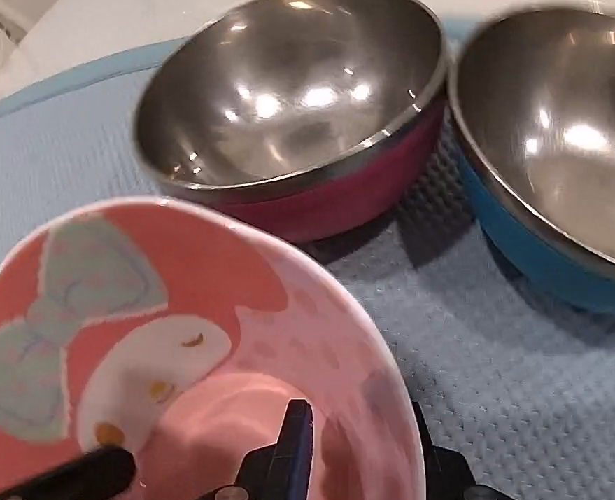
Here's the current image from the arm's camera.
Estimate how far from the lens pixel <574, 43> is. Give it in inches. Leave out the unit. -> 5
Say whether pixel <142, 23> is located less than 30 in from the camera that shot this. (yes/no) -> Yes.
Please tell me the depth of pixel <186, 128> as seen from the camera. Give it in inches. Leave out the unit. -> 7
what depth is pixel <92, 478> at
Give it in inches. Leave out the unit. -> 4
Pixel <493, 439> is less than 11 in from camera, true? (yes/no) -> Yes.
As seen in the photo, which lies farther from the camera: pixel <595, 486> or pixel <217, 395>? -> pixel <217, 395>
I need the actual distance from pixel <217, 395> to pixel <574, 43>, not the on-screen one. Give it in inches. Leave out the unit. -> 8
